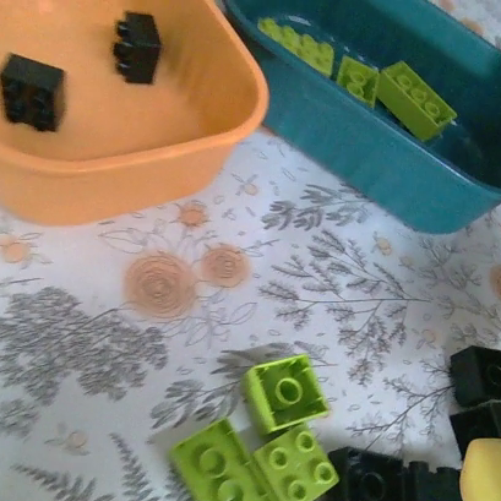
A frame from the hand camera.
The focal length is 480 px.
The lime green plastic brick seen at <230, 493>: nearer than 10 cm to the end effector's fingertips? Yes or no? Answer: No
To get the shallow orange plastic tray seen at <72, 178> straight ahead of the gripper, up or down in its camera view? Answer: Up
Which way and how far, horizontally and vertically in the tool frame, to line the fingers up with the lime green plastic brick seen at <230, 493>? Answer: 0.5 cm right and 10.4 cm down
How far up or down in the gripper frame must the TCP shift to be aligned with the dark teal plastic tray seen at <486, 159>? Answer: 0.2 cm up
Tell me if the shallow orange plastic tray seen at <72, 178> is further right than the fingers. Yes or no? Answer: No
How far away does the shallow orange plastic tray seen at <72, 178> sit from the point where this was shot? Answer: 21.3 cm
